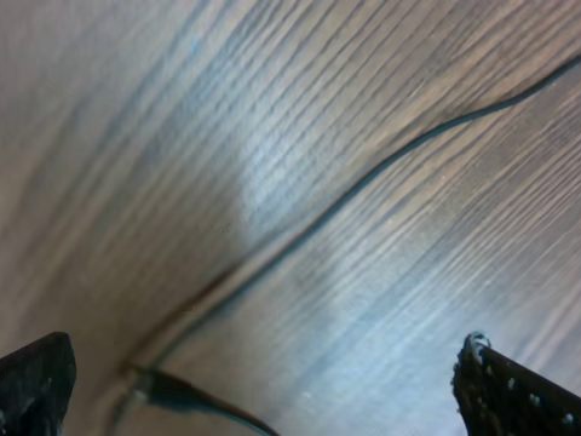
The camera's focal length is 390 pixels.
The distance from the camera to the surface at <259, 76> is 20.8 cm.
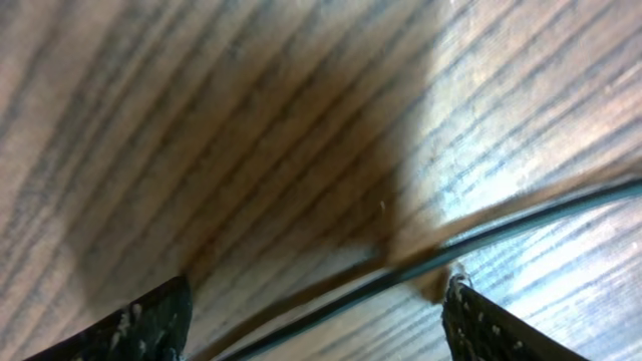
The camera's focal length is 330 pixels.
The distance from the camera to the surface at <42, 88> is 7.5 cm.
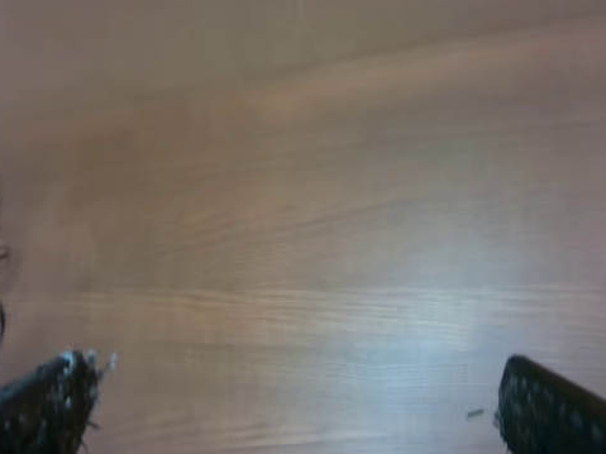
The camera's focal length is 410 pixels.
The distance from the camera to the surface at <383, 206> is 55.2 cm.
